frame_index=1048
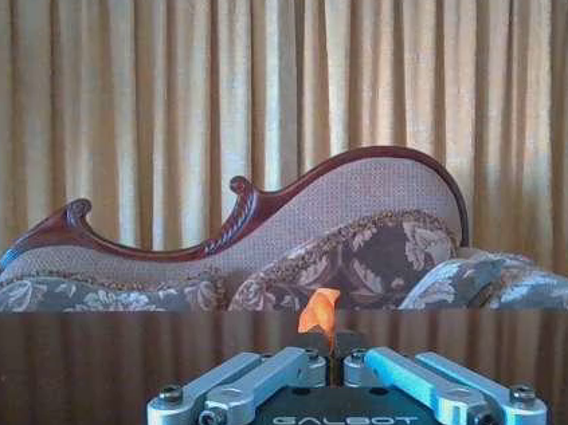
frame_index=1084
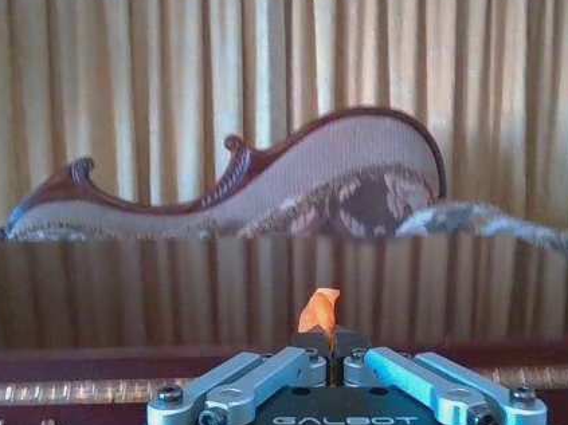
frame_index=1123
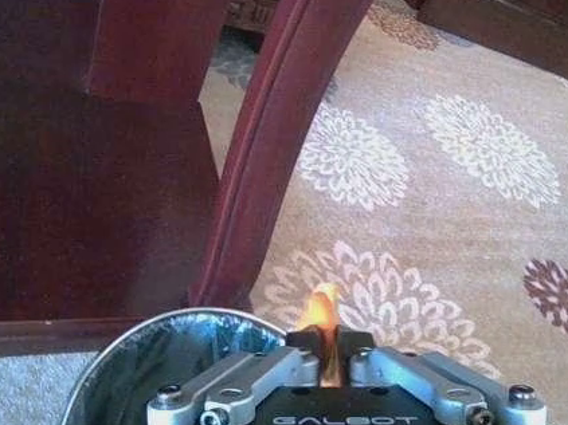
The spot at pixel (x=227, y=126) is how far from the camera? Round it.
It's about 3ft away.

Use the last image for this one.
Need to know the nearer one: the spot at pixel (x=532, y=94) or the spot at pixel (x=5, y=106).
The spot at pixel (x=5, y=106) sits closer.

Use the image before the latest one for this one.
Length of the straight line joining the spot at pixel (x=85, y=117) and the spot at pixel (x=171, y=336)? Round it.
Straight line: 7ft.

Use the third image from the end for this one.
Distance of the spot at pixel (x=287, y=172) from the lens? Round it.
8ft from the camera.

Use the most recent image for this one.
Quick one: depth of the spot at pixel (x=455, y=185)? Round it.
4ft from the camera.

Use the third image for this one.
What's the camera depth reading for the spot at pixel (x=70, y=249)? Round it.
2ft.

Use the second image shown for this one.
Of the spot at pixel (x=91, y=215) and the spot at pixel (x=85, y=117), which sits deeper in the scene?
Probably the spot at pixel (x=85, y=117).

